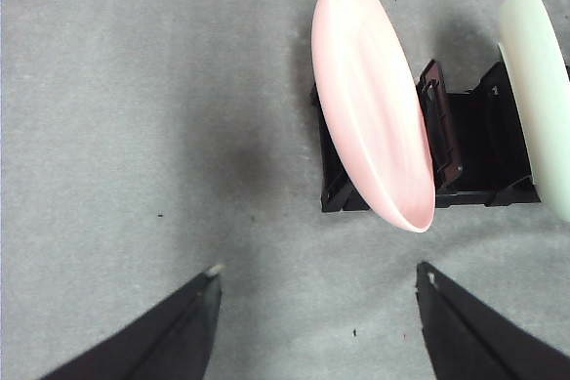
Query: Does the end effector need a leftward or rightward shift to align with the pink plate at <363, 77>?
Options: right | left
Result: right
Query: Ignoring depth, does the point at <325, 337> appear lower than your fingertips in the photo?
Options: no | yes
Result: yes
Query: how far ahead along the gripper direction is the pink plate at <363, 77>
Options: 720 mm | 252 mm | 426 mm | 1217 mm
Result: 252 mm
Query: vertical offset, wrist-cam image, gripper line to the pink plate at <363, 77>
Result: up by 17 mm
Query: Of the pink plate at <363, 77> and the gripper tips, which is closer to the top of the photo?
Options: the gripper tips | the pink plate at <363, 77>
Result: the pink plate at <363, 77>
